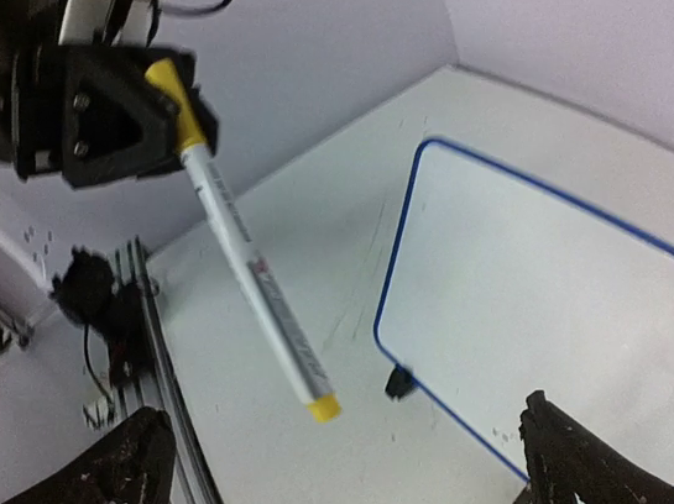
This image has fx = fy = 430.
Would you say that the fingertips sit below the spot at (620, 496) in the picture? No.
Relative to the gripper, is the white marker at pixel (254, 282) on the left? yes
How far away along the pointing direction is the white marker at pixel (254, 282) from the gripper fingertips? Only counting the approach direction, the white marker at pixel (254, 282) is forward of the fingertip plane by 4.4 cm.
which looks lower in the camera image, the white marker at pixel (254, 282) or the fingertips In the camera image, the fingertips appear lower than the white marker at pixel (254, 282).
